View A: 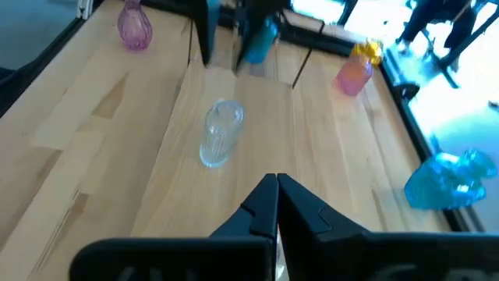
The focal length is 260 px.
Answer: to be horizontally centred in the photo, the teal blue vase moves left.
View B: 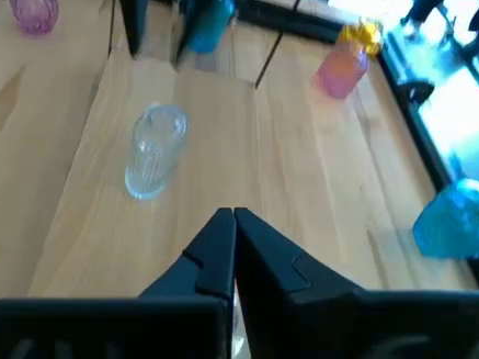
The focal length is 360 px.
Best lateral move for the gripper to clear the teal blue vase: left.
